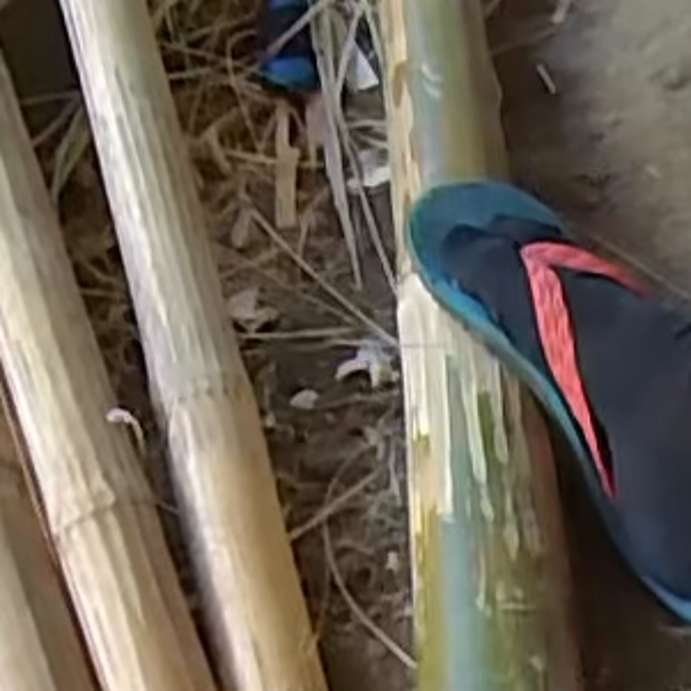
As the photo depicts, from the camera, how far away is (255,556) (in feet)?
2.05

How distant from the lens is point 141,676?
1.893 feet

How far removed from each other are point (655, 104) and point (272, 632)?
0.48 meters

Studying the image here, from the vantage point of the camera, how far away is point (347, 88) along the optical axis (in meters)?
0.97

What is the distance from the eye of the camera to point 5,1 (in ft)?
2.86

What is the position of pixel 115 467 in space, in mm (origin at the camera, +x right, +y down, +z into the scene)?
(-108, 57, 632)

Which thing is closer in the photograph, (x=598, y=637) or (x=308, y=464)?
(x=598, y=637)

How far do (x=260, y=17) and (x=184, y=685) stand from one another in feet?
1.89

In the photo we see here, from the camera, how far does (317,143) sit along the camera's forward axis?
932 millimetres

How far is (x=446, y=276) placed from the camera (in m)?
0.66

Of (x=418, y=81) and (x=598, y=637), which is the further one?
(x=418, y=81)

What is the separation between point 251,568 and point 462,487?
0.11 m

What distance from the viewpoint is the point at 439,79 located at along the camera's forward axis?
812 mm

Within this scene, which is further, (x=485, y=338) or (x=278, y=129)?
(x=278, y=129)

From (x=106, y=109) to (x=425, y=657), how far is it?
0.38m

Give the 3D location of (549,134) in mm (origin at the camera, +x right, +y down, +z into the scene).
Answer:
(139, -143, 893)

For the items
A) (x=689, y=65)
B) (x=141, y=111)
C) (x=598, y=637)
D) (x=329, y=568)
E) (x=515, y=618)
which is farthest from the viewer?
(x=689, y=65)

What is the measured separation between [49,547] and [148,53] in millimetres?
326

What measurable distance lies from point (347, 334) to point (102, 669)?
0.28 m

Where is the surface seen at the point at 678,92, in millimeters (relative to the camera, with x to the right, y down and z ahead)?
(230, -174, 905)

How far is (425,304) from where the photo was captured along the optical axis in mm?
679

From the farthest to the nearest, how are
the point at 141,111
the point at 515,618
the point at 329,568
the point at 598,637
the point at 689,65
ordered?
the point at 689,65
the point at 141,111
the point at 329,568
the point at 598,637
the point at 515,618

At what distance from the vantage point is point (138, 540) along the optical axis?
2.020 feet
